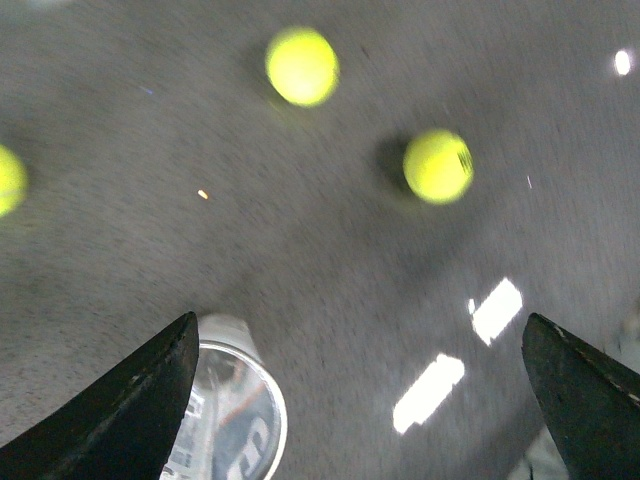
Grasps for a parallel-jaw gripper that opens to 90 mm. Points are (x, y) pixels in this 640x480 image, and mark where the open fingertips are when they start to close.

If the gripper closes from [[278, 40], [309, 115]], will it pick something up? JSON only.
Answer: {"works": true}

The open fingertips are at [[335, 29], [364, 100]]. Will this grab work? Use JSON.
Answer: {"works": false, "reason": "misses"}

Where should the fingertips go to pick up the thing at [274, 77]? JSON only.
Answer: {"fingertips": [[260, 59], [338, 87]]}

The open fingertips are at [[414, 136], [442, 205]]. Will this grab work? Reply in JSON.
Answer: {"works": true}

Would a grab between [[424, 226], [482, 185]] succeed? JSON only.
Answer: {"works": false, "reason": "misses"}

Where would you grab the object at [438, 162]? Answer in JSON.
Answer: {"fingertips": [[416, 136], [450, 203]]}

